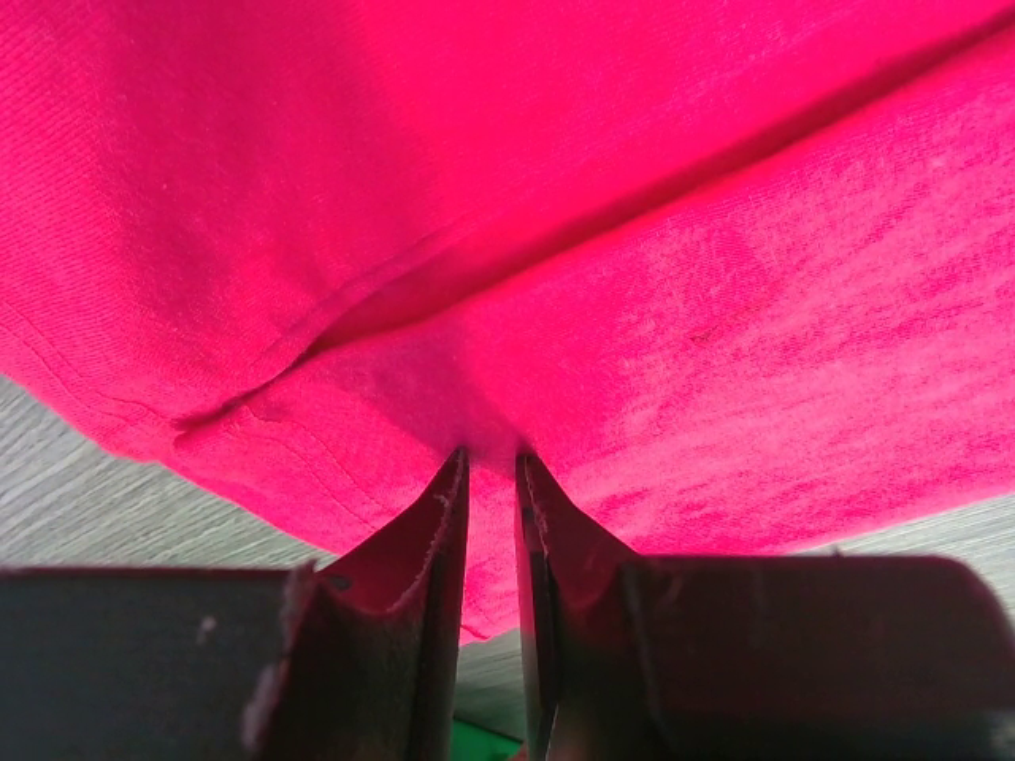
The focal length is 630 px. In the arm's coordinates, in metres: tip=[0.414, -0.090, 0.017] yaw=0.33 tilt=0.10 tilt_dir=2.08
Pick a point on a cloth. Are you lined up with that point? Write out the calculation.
Cloth: at (685, 246)
Spot straight below the gripper: (495, 460)
Gap right in the image ~ 0.031 m
Gap up in the image ~ 0.065 m
Image right, in the arm's axes = (cos(yaw), sin(yaw)) = (cos(0.33), sin(0.33)) = (0.946, 0.324)
Image up, in the arm's axes = (-sin(yaw), cos(yaw)) = (-0.324, 0.946)
Move = gap right * image right + gap up * image up = 0.031 * (0.946, 0.324) + 0.065 * (-0.324, 0.946) = (0.008, 0.072) m
New position = tip + move = (0.414, -0.090) + (0.008, 0.072) = (0.422, -0.018) m
Distance to move = sqrt(0.008**2 + 0.072**2) = 0.072 m
Lined up (within 0.02 m)? 0.072 >= 0.02, so no
